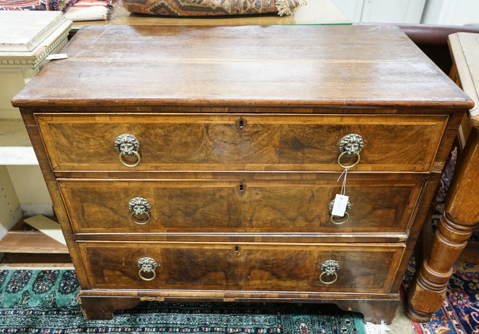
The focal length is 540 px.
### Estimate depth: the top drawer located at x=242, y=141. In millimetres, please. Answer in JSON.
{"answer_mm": 1235}

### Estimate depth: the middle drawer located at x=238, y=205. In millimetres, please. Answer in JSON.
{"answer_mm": 1345}

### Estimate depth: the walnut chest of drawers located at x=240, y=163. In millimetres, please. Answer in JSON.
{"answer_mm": 1271}

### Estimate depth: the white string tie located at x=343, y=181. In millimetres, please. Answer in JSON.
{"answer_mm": 1294}

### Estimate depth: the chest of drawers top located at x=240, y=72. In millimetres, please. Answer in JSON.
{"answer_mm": 1279}

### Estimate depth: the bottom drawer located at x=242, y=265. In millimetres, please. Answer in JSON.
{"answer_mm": 1456}

